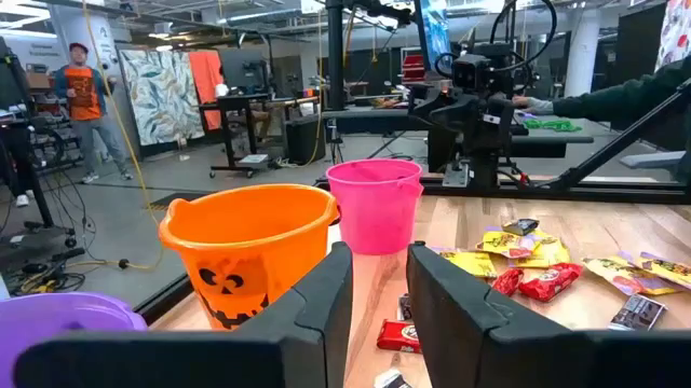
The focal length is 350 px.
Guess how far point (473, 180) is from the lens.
It's roughly 73.7 cm from the lens.

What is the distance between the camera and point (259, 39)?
Roughly 527.3 cm from the viewpoint.

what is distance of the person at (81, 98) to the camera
Estimated at 387.2 cm.

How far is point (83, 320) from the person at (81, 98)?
They're about 477.8 cm apart.

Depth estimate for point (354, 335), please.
Approximately 35.6 cm.

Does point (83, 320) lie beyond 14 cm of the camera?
yes

